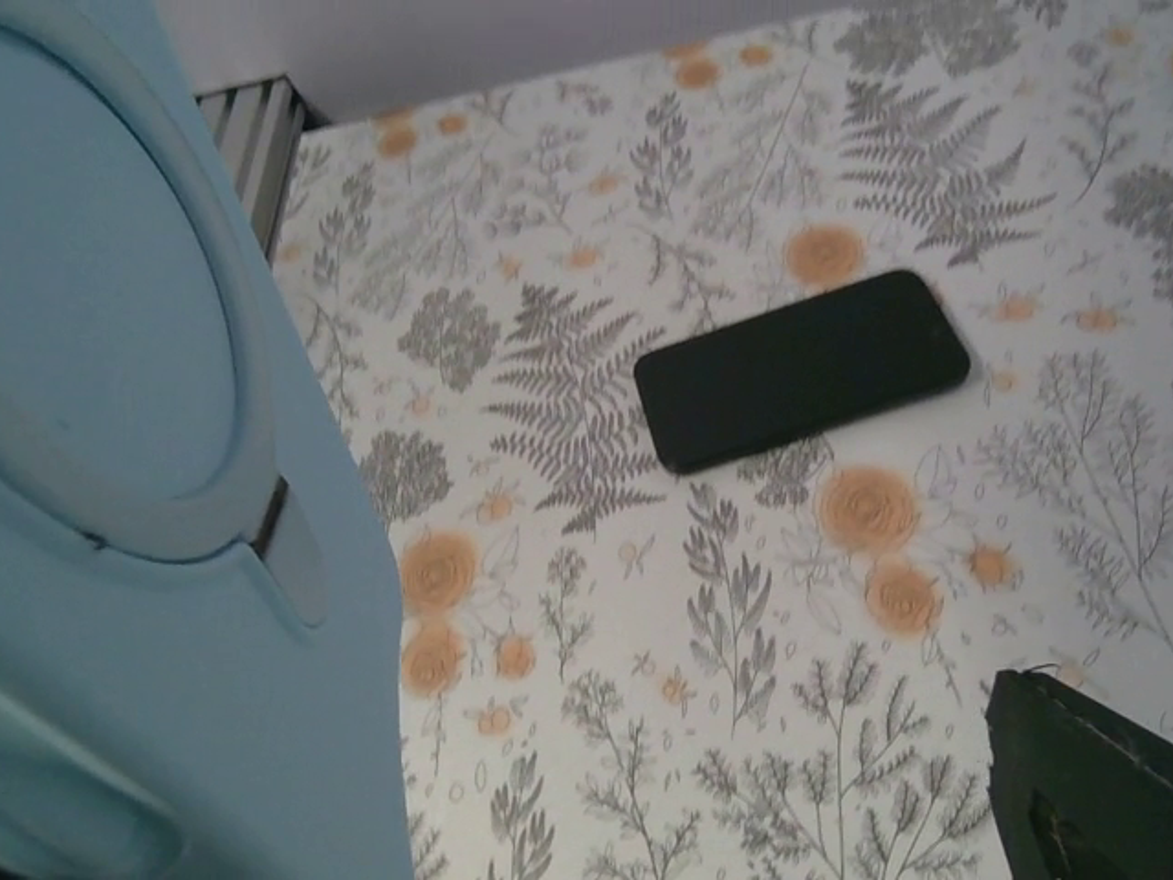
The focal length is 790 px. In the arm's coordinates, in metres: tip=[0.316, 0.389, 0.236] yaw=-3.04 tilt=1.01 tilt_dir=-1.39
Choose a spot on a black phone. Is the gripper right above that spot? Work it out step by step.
Black phone: pixel (855, 352)
Where the gripper would land: (748, 868)
Offset right in the image ≈ 0.065 m
Offset up in the image ≈ 0.213 m
Image right, in the arm's axes = (cos(yaw), sin(yaw)) = (cos(-3.04), sin(-3.04)) = (-0.995, -0.101)
Image up, in the arm's axes = (-sin(yaw), cos(yaw)) = (0.101, -0.995)
Move = offset right · image right + offset up · image up = 0.065 · (-0.995, -0.101) + 0.213 · (0.101, -0.995) = (-0.043, -0.218) m
Target = tip + move = (0.316, 0.389) + (-0.043, -0.218) = (0.273, 0.171) m
Length of the move = √((-0.043)² + (-0.218)²) = 0.222 m
Lined up (within 0.02 m)? 0.222 ≥ 0.02, so no
